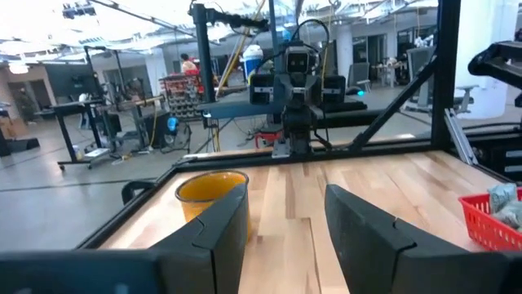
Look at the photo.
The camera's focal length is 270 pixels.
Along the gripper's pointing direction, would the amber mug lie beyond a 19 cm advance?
Yes
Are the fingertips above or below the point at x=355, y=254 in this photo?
Above
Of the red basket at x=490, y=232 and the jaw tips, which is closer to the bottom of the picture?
The red basket at x=490, y=232
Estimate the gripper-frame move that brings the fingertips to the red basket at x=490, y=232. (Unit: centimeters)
Right by 26.2 cm, then down by 14.5 cm, then forward by 16.6 cm
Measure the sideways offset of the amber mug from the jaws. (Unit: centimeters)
Left by 10.0 cm
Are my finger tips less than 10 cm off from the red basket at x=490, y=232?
No
